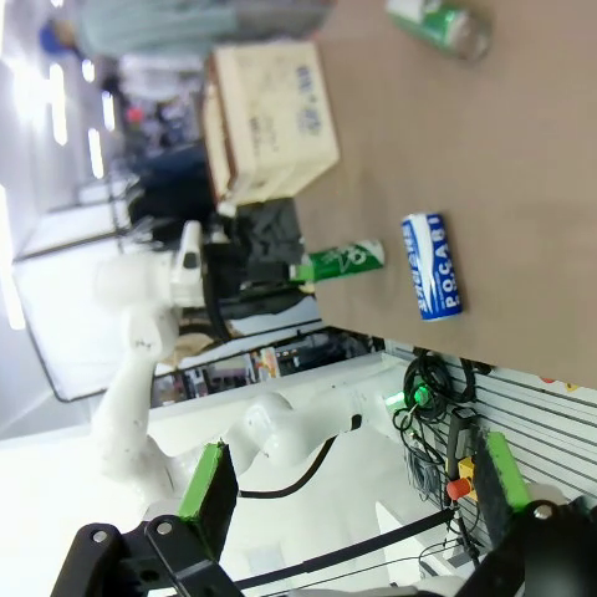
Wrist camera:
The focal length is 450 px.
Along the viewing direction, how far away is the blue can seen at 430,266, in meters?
0.543 m, roughly.
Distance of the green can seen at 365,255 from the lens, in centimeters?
Somewhere near 73.7 cm.
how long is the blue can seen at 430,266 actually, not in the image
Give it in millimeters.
Around 130 mm, longest side.
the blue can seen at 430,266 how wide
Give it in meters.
Just about 0.051 m.
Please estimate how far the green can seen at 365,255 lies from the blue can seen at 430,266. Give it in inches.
Roughly 8.2 in in a straight line.
